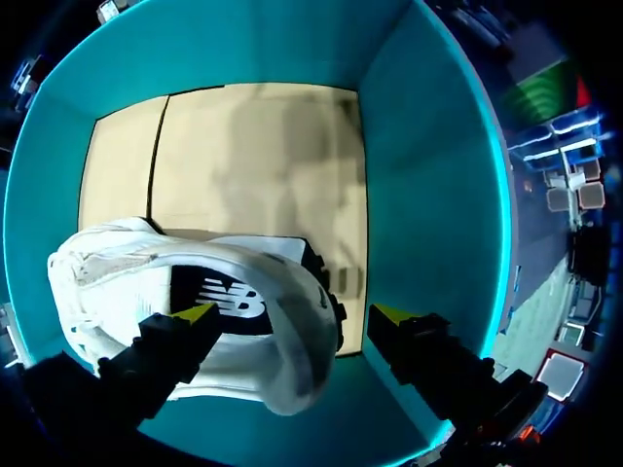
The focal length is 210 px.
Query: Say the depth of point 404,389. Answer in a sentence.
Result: Point 404,389 lies at roughly 102 mm from the camera.
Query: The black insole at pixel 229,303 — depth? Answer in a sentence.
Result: The z-distance from the camera to the black insole at pixel 229,303 is 130 mm.
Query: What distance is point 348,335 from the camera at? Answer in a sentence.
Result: The depth of point 348,335 is 182 mm.
